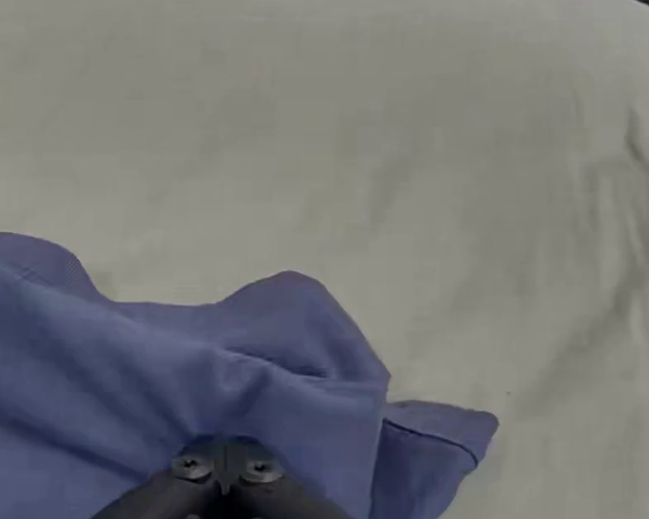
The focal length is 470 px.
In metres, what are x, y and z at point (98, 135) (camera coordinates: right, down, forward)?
(-0.113, -0.063, 0.214)

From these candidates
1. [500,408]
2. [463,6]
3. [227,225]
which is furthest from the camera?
[463,6]

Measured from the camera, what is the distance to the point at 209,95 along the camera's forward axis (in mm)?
250

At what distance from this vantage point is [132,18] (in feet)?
1.092

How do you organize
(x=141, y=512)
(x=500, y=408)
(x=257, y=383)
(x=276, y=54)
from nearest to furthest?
1. (x=141, y=512)
2. (x=257, y=383)
3. (x=500, y=408)
4. (x=276, y=54)

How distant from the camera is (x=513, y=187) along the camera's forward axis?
226 millimetres

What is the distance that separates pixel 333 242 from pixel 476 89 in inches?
7.32

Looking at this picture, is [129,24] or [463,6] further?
[463,6]

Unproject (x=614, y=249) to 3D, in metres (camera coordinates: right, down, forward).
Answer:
(0.142, -0.003, 0.205)

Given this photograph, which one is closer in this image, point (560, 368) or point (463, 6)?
point (560, 368)

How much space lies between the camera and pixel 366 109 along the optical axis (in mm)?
259

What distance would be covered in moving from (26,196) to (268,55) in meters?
0.188

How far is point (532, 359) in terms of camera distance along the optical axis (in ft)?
0.524

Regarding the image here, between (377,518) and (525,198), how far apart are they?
0.548 feet

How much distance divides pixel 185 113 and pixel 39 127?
8.2 centimetres

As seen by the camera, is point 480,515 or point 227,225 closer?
point 480,515

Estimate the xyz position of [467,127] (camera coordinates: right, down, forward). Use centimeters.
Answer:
(8.4, -7.4, 26.0)

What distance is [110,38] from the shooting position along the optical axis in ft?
0.981

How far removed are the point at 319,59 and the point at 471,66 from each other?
0.117 m

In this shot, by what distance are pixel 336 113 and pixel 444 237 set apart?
10.0cm

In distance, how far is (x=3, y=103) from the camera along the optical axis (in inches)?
8.95

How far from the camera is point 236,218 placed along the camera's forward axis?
7.31 inches

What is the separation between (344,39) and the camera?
0.332 m
